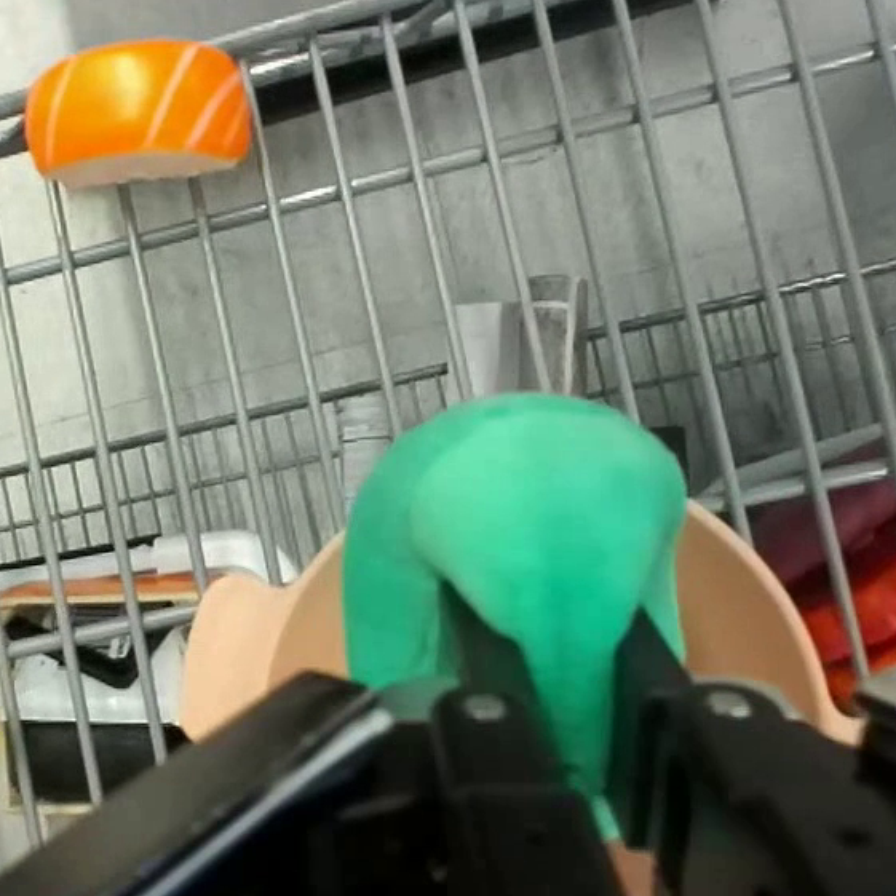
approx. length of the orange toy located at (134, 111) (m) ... 0.057
